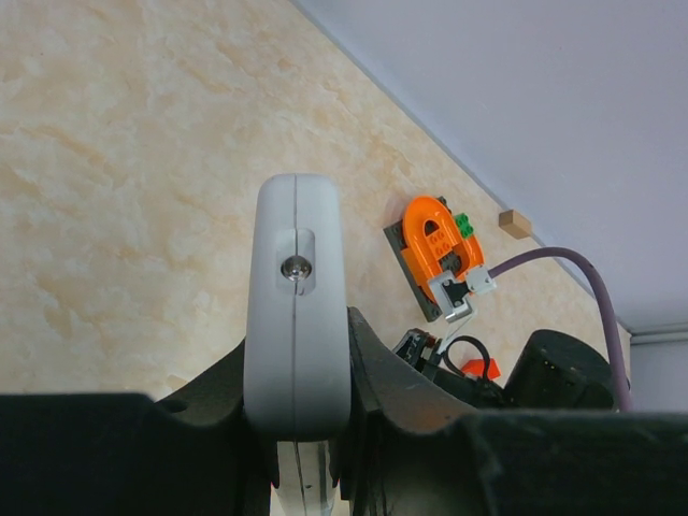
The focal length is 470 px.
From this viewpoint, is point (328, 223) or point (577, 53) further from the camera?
point (577, 53)

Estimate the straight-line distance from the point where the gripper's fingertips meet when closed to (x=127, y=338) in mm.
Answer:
262

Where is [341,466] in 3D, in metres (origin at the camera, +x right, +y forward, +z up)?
(-0.001, 0.096, -0.043)

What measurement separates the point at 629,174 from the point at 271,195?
71.9 cm

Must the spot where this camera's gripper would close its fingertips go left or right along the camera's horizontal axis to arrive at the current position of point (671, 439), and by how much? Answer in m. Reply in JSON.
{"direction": "right", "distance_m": 0.035}

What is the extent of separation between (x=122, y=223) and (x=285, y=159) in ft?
0.62

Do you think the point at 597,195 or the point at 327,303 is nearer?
the point at 327,303

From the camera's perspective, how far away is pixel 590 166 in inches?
26.66

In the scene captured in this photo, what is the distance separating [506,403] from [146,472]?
374 mm

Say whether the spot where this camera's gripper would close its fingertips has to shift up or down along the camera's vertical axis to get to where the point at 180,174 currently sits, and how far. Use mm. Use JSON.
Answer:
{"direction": "up", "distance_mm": 95}

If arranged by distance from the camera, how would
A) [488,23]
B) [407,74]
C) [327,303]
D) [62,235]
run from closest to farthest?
[327,303], [62,235], [488,23], [407,74]

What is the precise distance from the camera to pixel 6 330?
30.3cm

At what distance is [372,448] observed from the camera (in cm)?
8.2

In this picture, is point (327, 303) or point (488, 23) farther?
point (488, 23)

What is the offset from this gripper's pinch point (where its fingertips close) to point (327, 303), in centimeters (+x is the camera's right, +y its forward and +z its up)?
(0.7, -6.5, 1.1)

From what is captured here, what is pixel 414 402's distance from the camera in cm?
8.4

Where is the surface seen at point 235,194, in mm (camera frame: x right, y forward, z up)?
(-106, 447, 62)

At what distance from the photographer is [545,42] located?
0.55m

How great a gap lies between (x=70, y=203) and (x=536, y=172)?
626 millimetres

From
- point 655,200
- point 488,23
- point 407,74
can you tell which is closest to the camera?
point 488,23

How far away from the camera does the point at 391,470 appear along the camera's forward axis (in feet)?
0.22

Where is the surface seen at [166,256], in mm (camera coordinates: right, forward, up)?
(-152, 387, 1)

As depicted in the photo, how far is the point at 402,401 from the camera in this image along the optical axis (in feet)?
0.28

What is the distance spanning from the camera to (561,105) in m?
0.61

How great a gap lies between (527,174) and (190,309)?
1.810 feet

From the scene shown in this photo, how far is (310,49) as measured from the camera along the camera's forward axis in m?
0.56

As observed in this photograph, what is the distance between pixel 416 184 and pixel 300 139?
7.37 inches
